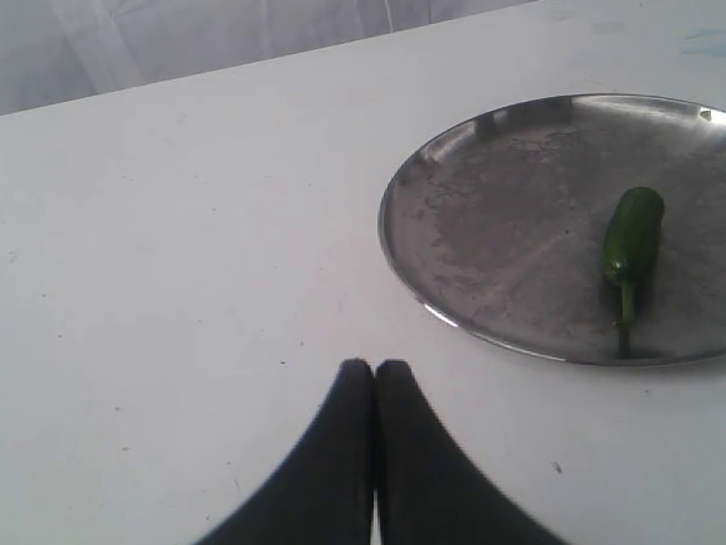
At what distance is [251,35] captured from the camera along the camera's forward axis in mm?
723

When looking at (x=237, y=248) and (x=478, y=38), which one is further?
(x=478, y=38)

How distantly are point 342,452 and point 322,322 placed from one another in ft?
0.858

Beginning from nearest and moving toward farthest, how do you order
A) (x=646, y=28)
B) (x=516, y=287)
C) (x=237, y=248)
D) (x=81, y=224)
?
(x=516, y=287)
(x=237, y=248)
(x=81, y=224)
(x=646, y=28)

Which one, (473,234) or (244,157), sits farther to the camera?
(244,157)

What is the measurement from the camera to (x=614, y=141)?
1.412ft

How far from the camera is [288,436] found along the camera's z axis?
0.291 metres

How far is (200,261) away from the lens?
0.410m

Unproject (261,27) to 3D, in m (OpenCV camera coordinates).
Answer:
(-0.120, -0.289, 0.718)

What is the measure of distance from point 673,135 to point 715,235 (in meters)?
0.108

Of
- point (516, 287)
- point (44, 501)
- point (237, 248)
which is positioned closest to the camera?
point (44, 501)

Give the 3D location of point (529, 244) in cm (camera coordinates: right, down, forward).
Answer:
(9.8, -1.6, 36.3)

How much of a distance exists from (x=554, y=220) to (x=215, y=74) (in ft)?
1.512

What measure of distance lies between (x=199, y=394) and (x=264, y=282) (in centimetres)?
8.7

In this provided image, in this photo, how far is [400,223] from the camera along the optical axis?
1.290 ft

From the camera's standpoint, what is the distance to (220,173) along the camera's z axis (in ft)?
1.645

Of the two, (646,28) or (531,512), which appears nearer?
(531,512)

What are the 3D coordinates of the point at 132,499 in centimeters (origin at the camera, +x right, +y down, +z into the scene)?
(-10.0, 9.8, 27.9)

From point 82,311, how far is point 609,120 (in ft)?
1.256

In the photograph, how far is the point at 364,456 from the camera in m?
0.086

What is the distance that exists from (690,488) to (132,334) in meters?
0.289

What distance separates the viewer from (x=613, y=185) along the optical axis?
0.394 m

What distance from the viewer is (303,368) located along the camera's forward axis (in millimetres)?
322
